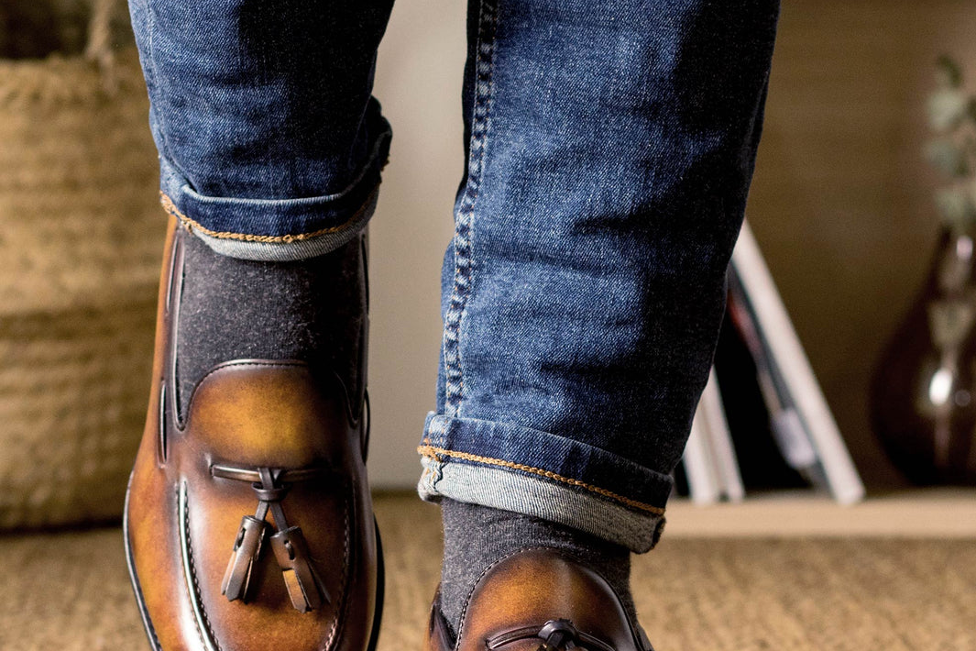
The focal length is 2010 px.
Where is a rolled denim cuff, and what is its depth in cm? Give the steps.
Location: (542, 479)
Edge pixels: (422, 446), (663, 513)
Apparent span = √((663 − 422)² + (513 − 446)²) = 250 px
Real span ≈ 14.0 cm
Depth = focal length × real span / apparent span = 2010 × 14.0 / 250 = 112.6 cm
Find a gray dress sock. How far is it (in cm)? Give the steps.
Location: (506, 538)
Edge pixels: (444, 548), (627, 556)
Apparent span = √((627 − 444)² + (556 − 548)²) = 183 px
Real span ≈ 10.4 cm
Depth = focal length × real span / apparent span = 2010 × 10.4 / 183 = 114.2 cm
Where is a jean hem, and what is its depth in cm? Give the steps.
Location: (538, 495)
Edge pixels: (422, 465), (662, 529)
Apparent span = √((662 − 422)² + (529 − 465)²) = 248 px
Real span ≈ 13.9 cm
Depth = focal length × real span / apparent span = 2010 × 13.9 / 248 = 112.7 cm
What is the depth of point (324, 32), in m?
1.084
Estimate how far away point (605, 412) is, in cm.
111.6
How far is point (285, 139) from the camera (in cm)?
110.3
